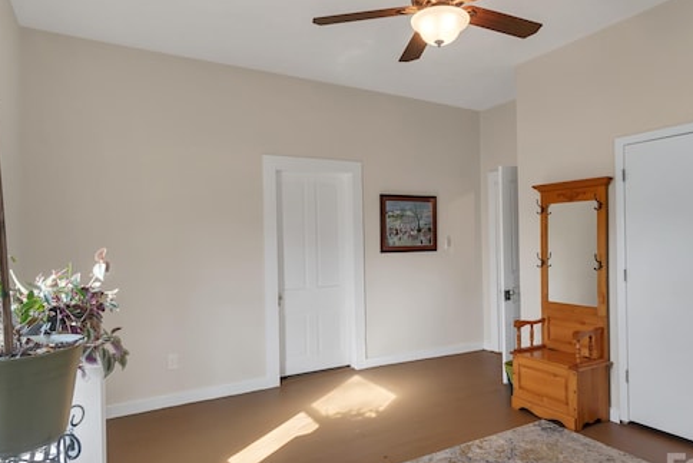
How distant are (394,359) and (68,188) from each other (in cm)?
330

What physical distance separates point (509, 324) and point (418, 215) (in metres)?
1.45

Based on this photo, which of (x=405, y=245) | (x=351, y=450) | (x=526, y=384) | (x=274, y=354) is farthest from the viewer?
(x=405, y=245)

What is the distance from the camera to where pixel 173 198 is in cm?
363

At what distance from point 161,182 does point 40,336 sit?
261 centimetres

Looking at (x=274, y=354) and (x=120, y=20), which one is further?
(x=274, y=354)

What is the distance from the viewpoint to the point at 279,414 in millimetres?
3382

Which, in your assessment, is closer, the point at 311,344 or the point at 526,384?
the point at 526,384

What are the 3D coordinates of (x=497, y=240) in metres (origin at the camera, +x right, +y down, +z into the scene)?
(1.70, 0.10, 4.95)

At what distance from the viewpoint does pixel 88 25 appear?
3.14 m

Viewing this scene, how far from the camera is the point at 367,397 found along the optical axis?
3704mm

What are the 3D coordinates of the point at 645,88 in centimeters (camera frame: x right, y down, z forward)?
(201, -97, 296)

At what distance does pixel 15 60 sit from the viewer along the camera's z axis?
2952 millimetres

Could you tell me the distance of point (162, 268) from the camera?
3584mm

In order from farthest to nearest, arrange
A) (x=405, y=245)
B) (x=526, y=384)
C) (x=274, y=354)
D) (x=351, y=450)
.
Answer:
(x=405, y=245) > (x=274, y=354) > (x=526, y=384) > (x=351, y=450)

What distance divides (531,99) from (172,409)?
387cm

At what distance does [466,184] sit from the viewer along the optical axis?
5110 millimetres

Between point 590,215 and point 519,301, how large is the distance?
1303 millimetres

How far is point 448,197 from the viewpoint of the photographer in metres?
5.01

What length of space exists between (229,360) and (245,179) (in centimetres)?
156

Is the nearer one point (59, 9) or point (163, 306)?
point (59, 9)

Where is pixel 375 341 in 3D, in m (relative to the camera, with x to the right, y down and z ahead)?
(0.30, 1.13, 4.55)

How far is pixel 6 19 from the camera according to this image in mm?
2682
